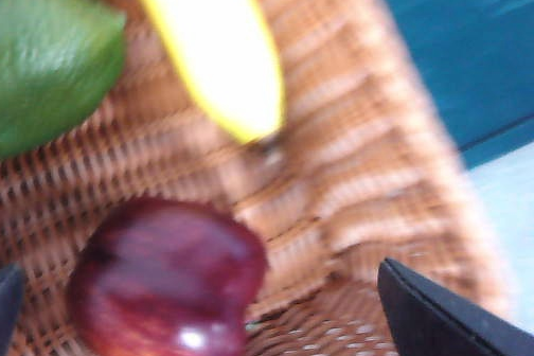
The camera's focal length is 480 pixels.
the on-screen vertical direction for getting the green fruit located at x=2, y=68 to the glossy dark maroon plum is down
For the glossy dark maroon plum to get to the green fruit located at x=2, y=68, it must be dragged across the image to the left.
